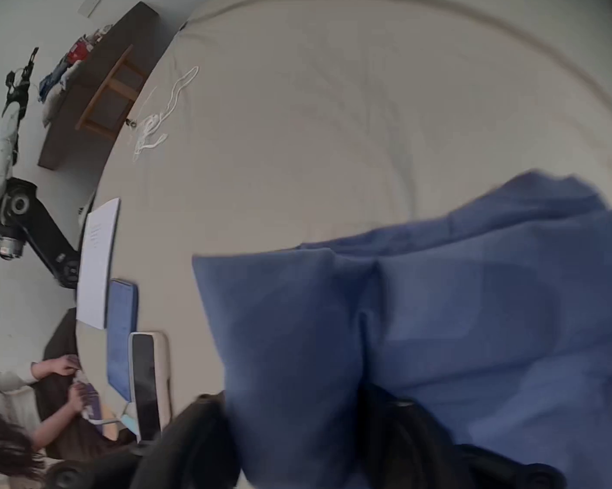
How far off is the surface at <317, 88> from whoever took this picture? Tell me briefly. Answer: Roughly 7.5 inches from the viewpoint.
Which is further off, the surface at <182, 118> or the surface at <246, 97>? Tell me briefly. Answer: Probably the surface at <182, 118>.
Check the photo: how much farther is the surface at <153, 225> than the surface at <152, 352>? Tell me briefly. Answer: The gap is 1.9 inches.
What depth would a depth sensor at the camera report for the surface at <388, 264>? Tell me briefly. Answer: 6.4 inches, roughly.
